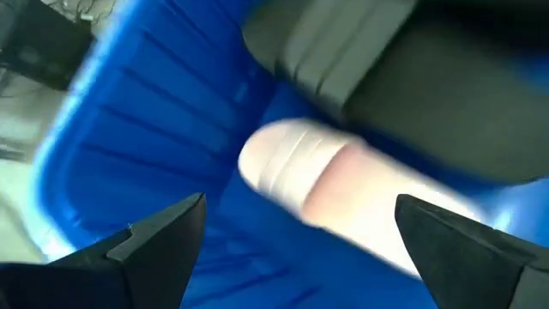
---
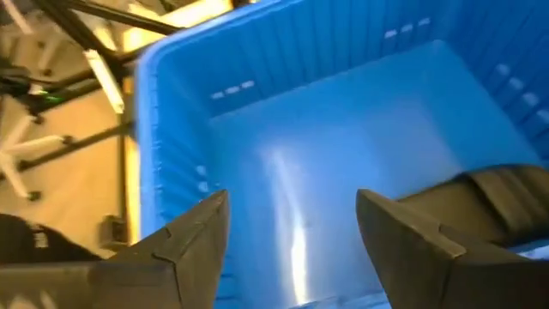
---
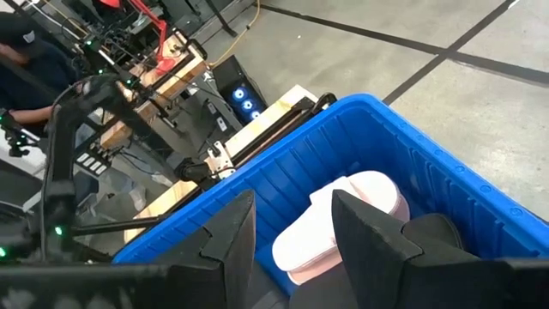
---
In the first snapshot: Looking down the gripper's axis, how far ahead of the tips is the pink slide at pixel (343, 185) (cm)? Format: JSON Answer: {"value_cm": 14.4}
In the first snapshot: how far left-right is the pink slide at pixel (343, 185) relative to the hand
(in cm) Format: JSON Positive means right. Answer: {"right_cm": 5.3}
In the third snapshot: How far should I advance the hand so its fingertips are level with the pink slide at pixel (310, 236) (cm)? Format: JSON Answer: {"value_cm": 31.2}
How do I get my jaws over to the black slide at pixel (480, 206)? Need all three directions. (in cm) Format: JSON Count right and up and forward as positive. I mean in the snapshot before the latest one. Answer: {"right_cm": 26.4, "up_cm": -14.0, "forward_cm": 22.2}
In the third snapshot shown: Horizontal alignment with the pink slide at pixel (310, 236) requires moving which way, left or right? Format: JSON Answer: {"value": "right"}
